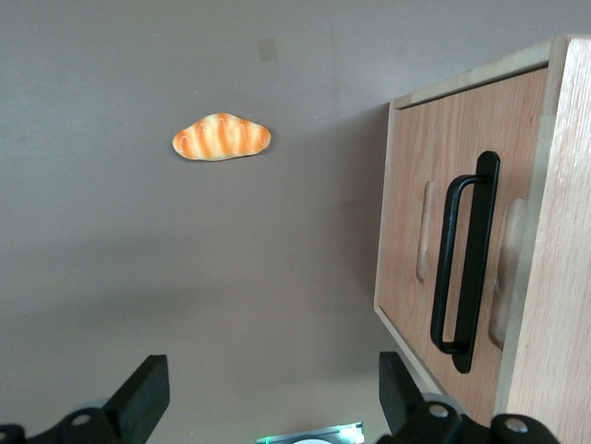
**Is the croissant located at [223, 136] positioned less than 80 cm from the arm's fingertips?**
Yes.

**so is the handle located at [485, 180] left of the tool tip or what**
No.

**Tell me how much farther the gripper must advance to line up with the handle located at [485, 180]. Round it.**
Roughly 0.15 m.

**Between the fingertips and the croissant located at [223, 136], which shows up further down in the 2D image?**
The fingertips.

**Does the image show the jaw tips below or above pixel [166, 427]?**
Above.

